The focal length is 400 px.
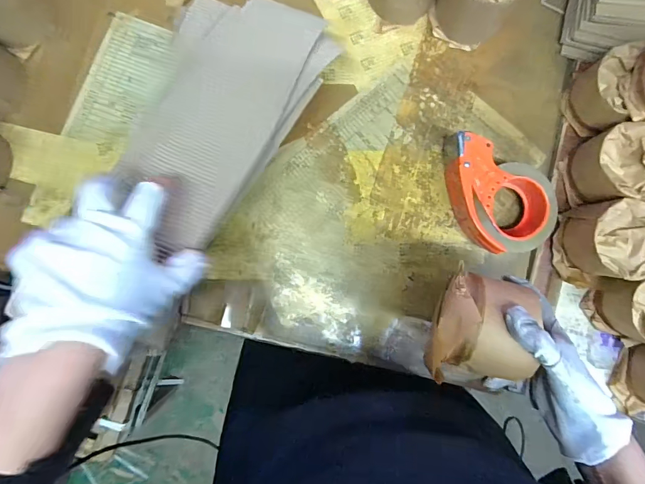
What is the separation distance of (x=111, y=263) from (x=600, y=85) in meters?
0.562

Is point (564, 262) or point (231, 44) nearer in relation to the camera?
point (231, 44)

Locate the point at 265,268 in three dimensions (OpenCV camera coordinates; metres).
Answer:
(-0.070, 0.033, 0.540)

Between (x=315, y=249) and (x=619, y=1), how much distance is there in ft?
1.663

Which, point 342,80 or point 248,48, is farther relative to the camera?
point 342,80

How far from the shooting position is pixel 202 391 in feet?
4.529

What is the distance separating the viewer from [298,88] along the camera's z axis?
0.436 metres

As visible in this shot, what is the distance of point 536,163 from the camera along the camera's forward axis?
0.526 meters

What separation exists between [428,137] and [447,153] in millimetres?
34

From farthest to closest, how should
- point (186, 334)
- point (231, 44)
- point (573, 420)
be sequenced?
point (186, 334) → point (231, 44) → point (573, 420)

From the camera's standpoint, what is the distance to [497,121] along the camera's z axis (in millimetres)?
529

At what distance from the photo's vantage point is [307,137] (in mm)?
543

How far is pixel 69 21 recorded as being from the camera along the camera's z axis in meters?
0.585

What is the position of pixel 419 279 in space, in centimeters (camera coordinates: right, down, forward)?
(13.1, 4.9, 52.8)

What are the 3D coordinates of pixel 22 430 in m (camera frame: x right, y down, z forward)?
(-0.181, 0.114, 0.284)

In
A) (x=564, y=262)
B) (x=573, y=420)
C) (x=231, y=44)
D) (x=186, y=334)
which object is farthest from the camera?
(x=186, y=334)

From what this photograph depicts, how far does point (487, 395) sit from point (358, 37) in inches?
20.27

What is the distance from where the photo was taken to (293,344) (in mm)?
540

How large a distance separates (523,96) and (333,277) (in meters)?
0.386

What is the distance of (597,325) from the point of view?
0.509m

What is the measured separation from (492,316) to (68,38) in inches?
25.32

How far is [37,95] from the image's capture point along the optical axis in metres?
0.581

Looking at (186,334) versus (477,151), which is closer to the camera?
(477,151)
